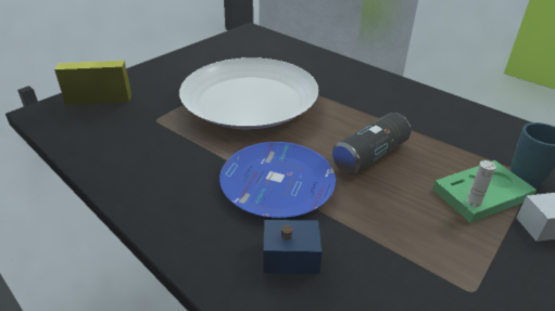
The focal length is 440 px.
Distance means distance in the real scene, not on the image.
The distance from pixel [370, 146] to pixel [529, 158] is 0.21 metres.
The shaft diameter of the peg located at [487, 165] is 0.02 metres.
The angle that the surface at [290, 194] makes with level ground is 0°.
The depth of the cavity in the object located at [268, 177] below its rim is 0.01 metres.
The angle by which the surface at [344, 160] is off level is 90°.
